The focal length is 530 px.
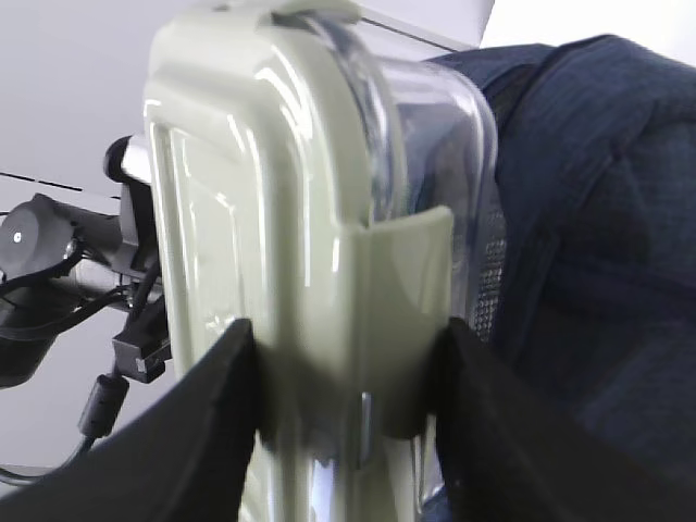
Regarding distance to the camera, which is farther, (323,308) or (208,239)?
(208,239)

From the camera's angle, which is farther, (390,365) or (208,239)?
(208,239)

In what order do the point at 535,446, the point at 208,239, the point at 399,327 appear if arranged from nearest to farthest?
1. the point at 535,446
2. the point at 399,327
3. the point at 208,239

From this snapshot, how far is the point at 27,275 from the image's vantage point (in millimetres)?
356

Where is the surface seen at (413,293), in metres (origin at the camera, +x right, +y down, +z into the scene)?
(0.011, 0.009, 0.094)

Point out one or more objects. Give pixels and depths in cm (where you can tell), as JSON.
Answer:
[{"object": "bag", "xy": [588, 273]}, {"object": "box", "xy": [293, 218], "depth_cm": 9.2}]

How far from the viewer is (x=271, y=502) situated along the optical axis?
0.120m

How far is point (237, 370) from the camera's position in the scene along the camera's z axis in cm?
9.4

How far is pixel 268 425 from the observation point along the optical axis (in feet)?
0.363

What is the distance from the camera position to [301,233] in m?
0.092

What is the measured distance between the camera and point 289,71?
0.286ft

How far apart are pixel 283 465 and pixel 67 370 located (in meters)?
0.847

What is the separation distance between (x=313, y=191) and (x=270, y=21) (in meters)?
0.032

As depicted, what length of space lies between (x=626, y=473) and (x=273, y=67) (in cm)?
7.8

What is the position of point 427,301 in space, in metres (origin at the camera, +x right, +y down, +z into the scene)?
(0.014, 0.011, 0.097)

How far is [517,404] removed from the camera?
0.274ft

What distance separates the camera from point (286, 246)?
9.4cm

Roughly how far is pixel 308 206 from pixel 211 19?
50 millimetres
